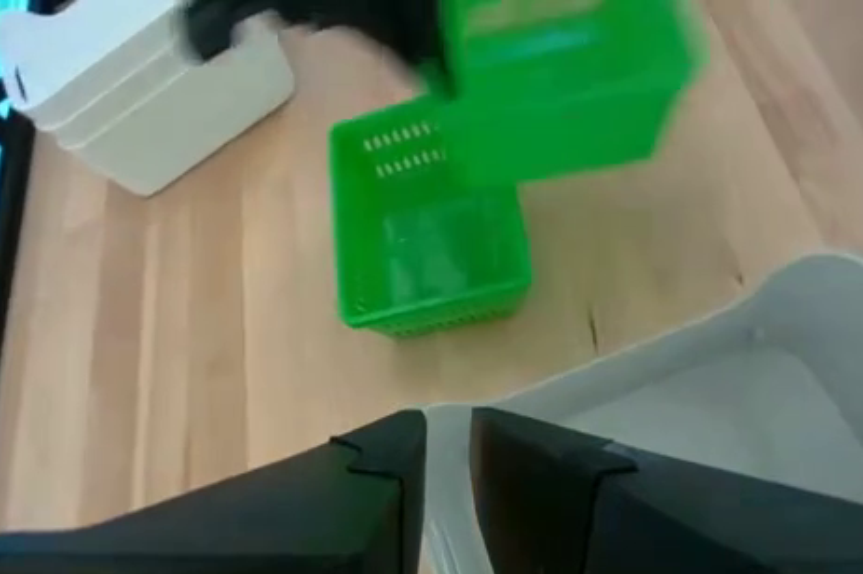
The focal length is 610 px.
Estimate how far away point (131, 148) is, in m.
0.466
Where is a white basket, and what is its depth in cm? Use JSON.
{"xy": [806, 392], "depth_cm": 29.8}
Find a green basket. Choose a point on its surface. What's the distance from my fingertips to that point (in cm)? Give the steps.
Where the fingertips would meet: pixel (443, 445), depth ≈ 11.0 cm
Green basket: pixel (433, 259), depth ≈ 39.7 cm
Ahead = object depth − fingertip depth = 39.7 − 11.0 = 28.7 cm
Right of the fingertips ≈ 2.0 cm
Down from the fingertips ≈ -7.2 cm
Straight-line distance = √(ahead² + right² + down²) = √(28.7² + 2.0² + (-7.2)²) = 29.7 cm
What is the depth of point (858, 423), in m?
0.284
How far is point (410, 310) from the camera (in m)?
0.328
